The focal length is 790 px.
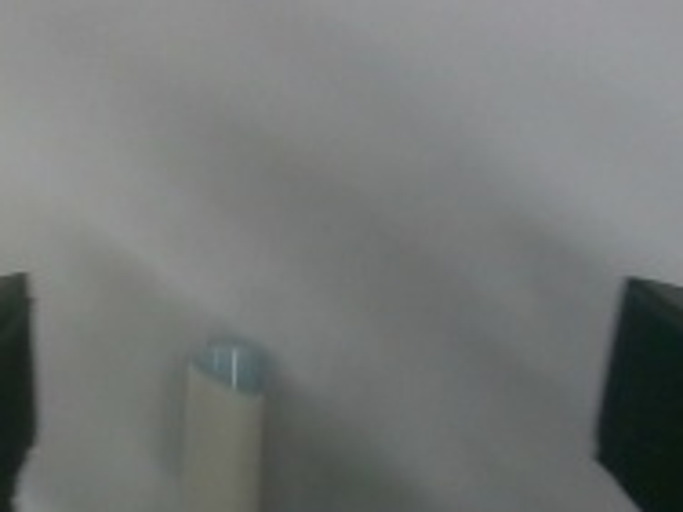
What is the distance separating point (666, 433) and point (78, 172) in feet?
0.332

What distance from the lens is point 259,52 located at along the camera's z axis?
0.149m

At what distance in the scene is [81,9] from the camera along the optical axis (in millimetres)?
144

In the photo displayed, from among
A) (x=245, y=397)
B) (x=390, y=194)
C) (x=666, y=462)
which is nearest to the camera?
(x=666, y=462)

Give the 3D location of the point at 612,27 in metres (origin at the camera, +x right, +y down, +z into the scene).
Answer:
(0.052, -0.044, 0.162)

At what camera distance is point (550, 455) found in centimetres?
14.2

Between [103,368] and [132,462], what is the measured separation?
0.66 inches

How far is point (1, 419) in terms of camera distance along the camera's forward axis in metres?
0.081

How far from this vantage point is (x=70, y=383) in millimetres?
129

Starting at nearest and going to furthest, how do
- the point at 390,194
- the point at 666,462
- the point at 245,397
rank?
1. the point at 666,462
2. the point at 245,397
3. the point at 390,194

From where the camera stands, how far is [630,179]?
6.14 inches

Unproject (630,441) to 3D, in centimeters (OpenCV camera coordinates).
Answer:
(3.2, 2.1, 9.4)

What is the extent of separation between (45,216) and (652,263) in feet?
0.362

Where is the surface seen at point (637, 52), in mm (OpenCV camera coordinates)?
(56, -39, 162)

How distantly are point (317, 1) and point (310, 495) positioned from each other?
9.1cm

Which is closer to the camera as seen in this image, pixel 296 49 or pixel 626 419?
pixel 626 419

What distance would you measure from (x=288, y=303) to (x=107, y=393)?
0.115ft

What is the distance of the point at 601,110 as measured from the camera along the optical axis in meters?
0.158

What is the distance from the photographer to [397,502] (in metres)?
0.135

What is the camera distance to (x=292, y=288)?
140 millimetres

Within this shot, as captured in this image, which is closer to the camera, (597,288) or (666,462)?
(666,462)

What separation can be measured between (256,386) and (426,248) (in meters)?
0.040
